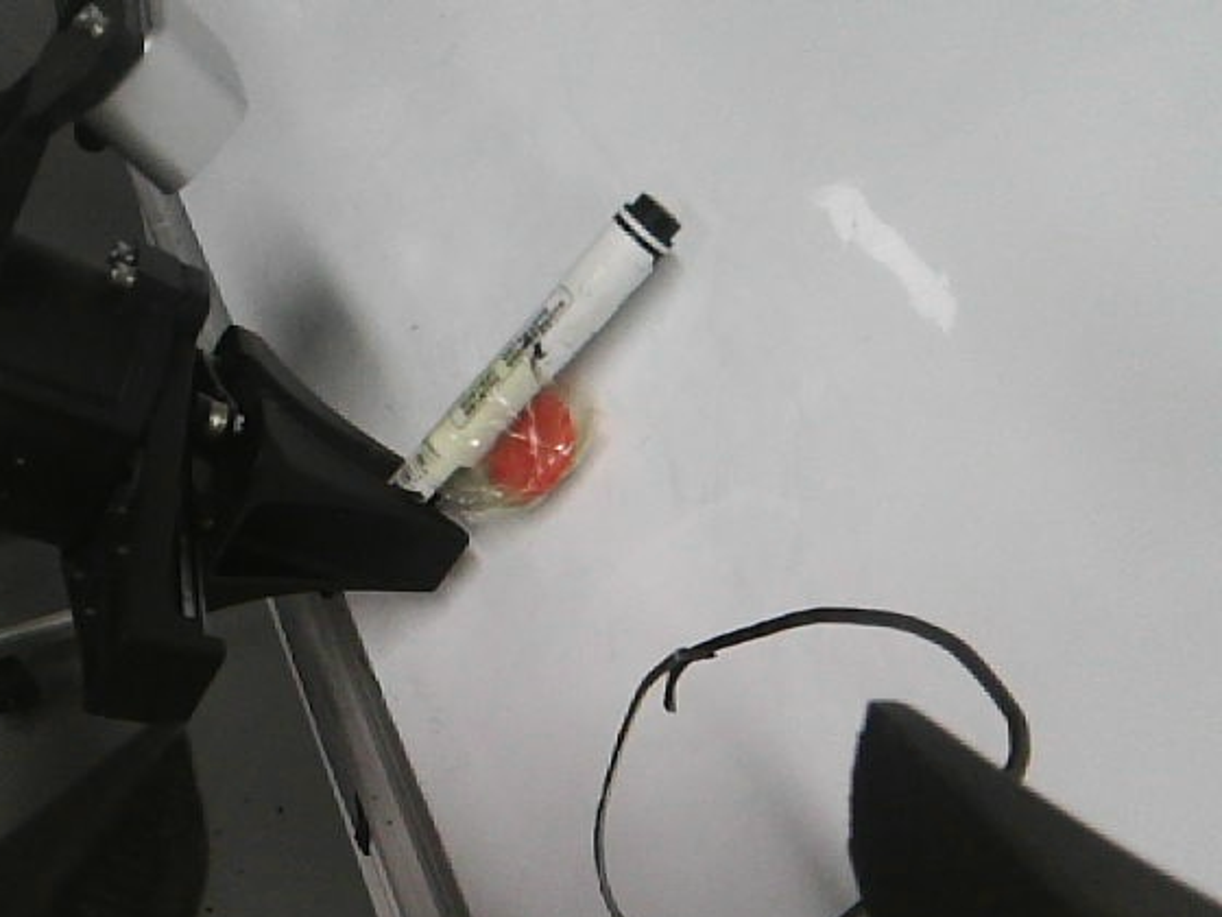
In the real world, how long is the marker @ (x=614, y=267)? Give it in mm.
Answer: 97 millimeters or so.
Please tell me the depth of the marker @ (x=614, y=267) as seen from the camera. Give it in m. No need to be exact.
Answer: I'd say 0.27 meters.
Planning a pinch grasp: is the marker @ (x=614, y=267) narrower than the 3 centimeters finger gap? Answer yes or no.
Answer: yes
